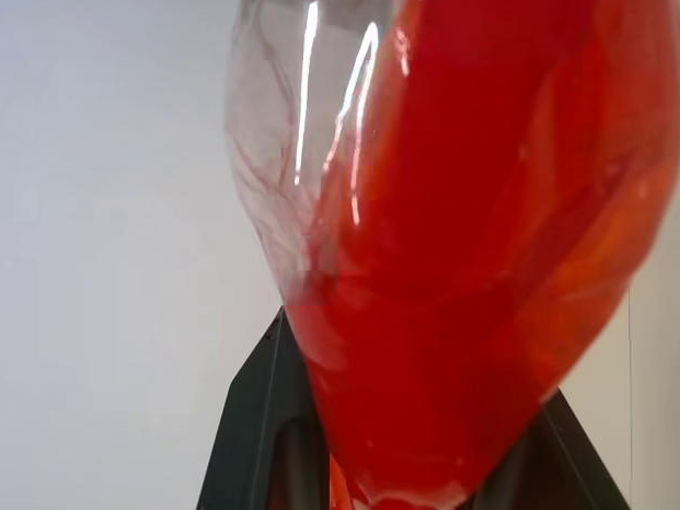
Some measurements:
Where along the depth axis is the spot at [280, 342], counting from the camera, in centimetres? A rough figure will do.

The depth is 7 cm.

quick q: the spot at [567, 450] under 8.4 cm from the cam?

yes

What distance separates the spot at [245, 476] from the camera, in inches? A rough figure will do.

Somewhere near 2 in.

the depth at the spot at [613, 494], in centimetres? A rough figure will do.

About 6 cm.

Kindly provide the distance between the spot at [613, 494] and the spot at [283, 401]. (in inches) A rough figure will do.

approx 2 in

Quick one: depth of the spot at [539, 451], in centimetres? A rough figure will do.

The camera is 6 cm from the spot at [539, 451].

